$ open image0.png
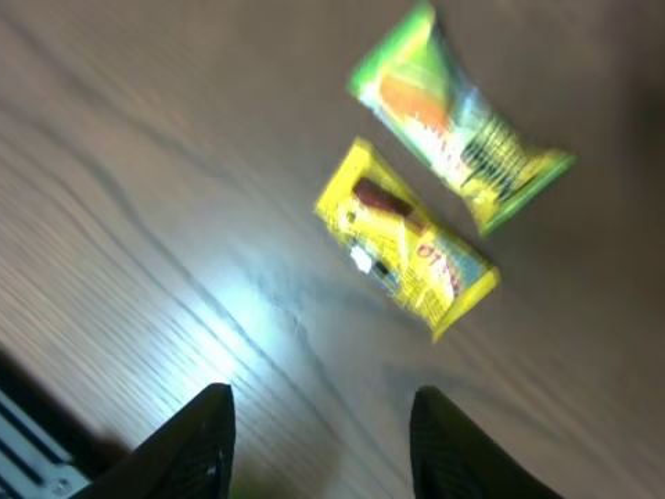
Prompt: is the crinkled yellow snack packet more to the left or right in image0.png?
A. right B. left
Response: A

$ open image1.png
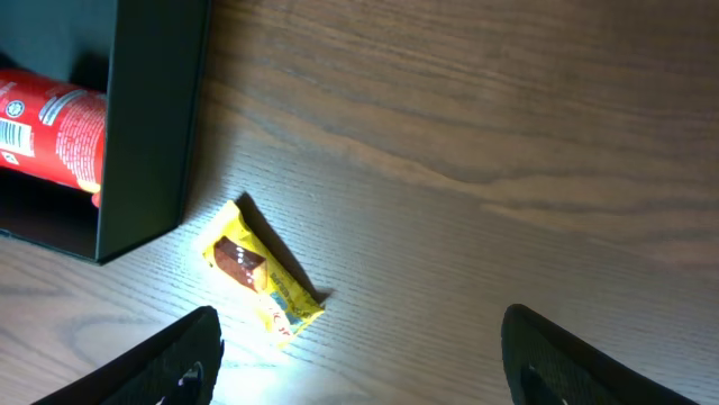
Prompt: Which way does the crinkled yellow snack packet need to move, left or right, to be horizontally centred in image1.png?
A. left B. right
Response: B

